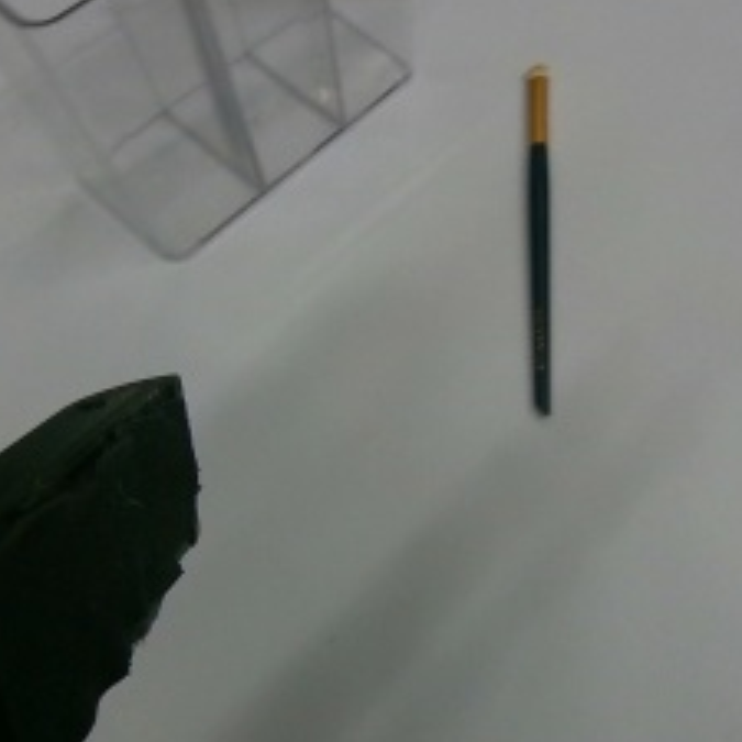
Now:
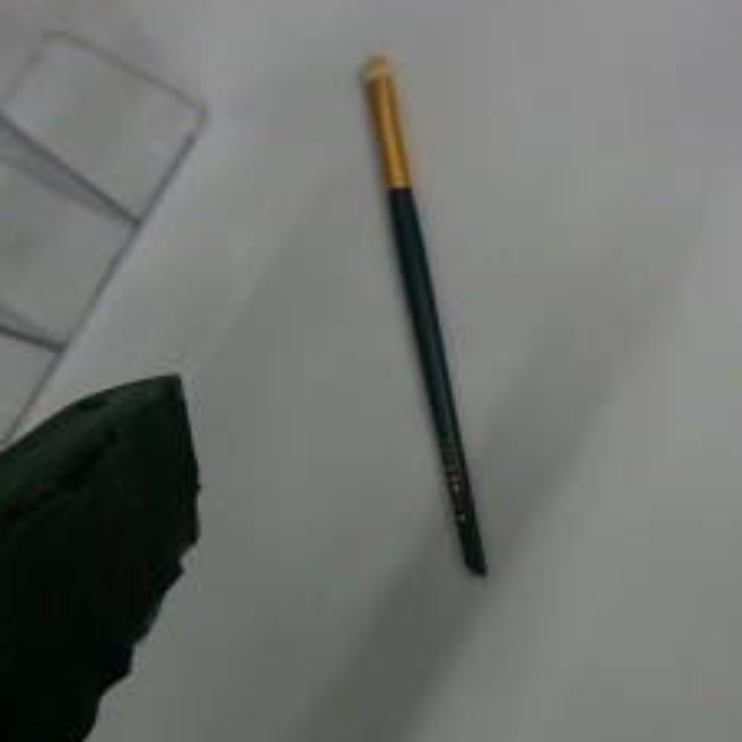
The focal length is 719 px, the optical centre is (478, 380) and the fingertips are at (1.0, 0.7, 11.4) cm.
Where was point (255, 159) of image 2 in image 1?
[438, 109]
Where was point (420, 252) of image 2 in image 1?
[545, 189]
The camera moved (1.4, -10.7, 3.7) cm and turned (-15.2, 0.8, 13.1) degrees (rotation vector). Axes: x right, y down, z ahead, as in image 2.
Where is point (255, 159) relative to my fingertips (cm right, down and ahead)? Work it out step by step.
In image 1: (438, 109)
Lens distortion: small
Corrected for the turn = (438, 109) rotated by (15.2, -0.8, -13.1) degrees = (327, -117)
Parallax in y = -117 − 159 = -276 px
Pixels from centre = -117 − 380 = -497 px
Depth = (focal length × move down − pixels from centre × move ahead) ÷ parallax = (719 × (-10.7) − (-497) × 3.7) ÷ (-276) = (-7693.3 − (-1838.9)) ÷ (-276) = -5854.4 ÷ (-276) = 21.2 cm
Right of the camera = (x − centre x) × depth ÷ focal length = (255 − 478) × 21.2 ÷ 719 = -6.6 cm
Down from the camera = (y − centre y) × depth ÷ focal length = (159 − 380) × 21.2 ÷ 719 = -6.5 cm
From the fingertips = (right, down, depth) − fingertips = (-6.6, -6.5, 21.2) − (1.0, 0.7, 11.4) = (-7.6, -7.2, 9.8) cm
Between the fingers? no
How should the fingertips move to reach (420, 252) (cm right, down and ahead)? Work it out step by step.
In image 1: (545, 189)
Lens distortion: small
Corrected for the turn = (545, 189) rotated by (15.2, -0.8, -13.1) degrees = (468, -45)
Parallax in y = -45 − 252 = -297 px
Pixels from centre = -45 − 380 = -425 px
Depth = (focal length × move down − pixels from centre × move ahead) ÷ parallax = (719 × (-10.7) − (-425) × 3.7) ÷ (-297) = (-7693.3 − (-1572.5)) ÷ (-297) = -6120.8 ÷ (-297) = 20.6 cm
Right of the camera = (x − centre x) × depth ÷ focal length = (420 − 478) × 20.6 ÷ 719 = -1.7 cm
Down from the camera = (y − centre y) × depth ÷ focal length = (252 − 380) × 20.6 ÷ 719 = -3.7 cm
From the fingertips = (right, down, depth) − fingertips = (-1.7, -3.7, 20.6) − (1.0, 0.7, 11.4) = (-2.7, -4.4, 9.2) cm
Between the fingers? no
